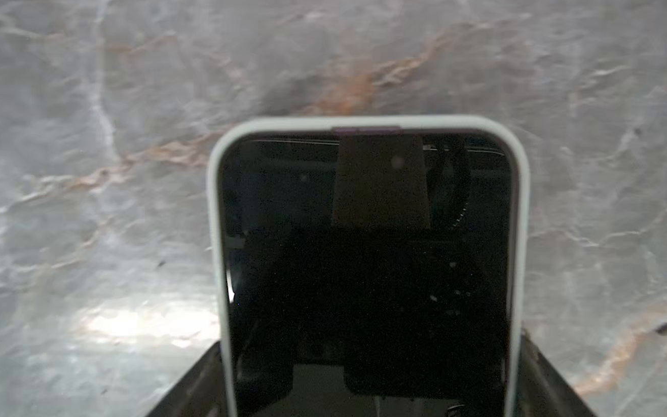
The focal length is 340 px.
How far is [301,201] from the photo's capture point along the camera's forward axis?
85 mm

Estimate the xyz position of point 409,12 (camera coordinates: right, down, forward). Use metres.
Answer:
(0.020, -0.048, 0.083)

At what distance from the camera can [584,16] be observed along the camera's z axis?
3.13 inches

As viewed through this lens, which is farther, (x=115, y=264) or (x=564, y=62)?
(x=115, y=264)

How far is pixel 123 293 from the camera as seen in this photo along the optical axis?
0.347 feet

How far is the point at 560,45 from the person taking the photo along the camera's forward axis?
0.08 m

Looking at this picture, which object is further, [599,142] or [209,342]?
[209,342]

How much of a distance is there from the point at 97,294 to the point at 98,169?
0.03 meters

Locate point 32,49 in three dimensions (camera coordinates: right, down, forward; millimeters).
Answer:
(-74, -38, 90)

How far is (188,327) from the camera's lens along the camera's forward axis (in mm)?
108

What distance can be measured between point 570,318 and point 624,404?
1.37 inches

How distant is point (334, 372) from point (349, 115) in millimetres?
60

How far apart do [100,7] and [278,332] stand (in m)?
0.09

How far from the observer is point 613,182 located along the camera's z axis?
0.291ft

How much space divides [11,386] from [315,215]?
0.333 ft

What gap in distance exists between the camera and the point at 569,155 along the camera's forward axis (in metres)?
0.09

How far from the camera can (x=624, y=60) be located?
8.1 cm

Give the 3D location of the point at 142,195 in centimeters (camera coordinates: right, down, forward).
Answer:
(-5.1, -0.4, 9.8)

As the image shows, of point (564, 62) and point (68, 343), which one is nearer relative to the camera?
point (564, 62)

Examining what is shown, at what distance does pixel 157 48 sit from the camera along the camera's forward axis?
0.09 m

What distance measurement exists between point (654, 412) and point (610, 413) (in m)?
0.01
